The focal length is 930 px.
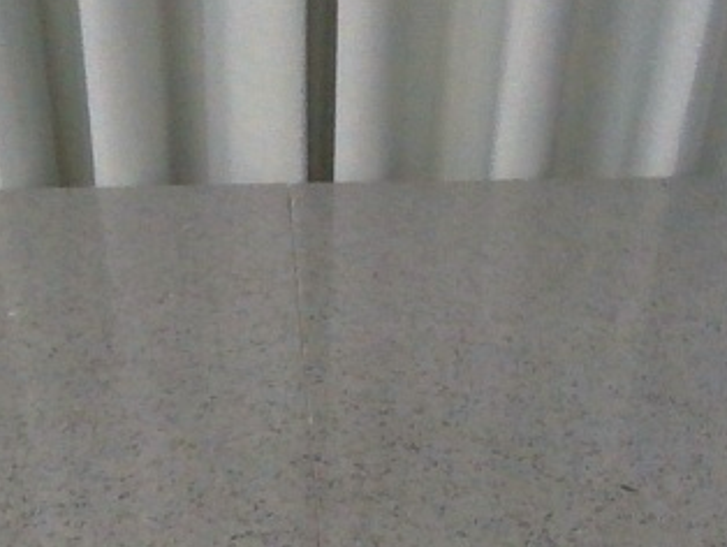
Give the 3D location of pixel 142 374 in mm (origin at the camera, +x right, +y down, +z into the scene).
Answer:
(-104, 47, 423)

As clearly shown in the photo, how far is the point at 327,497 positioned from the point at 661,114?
0.468 metres

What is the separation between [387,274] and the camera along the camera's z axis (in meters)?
0.533

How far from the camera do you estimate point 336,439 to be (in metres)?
0.385

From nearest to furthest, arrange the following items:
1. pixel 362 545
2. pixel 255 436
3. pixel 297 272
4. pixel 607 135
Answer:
pixel 362 545
pixel 255 436
pixel 297 272
pixel 607 135

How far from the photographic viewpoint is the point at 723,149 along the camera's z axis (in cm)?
74.1

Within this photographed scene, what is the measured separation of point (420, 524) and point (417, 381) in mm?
100

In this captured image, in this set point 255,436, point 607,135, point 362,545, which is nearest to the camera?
point 362,545

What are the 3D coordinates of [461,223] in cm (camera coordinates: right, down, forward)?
(6.1, -3.1, 60.6)

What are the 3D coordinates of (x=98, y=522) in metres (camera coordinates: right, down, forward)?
(-0.098, 0.092, 0.328)

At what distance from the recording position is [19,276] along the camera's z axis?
51.1 centimetres

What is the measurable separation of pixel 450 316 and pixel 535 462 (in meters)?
0.127

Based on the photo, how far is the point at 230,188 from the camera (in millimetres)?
646

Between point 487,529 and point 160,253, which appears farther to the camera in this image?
point 160,253

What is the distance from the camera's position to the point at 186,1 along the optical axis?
2.109ft

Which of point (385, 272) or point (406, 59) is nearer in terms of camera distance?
point (385, 272)

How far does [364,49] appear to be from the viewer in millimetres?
645

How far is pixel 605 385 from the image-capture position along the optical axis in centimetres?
43.5

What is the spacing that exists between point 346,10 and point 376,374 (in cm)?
30.0

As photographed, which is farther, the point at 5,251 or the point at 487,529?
the point at 5,251

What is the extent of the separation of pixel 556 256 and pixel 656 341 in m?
0.105

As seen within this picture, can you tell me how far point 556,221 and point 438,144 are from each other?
128 mm

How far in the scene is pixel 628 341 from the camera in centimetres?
47.3
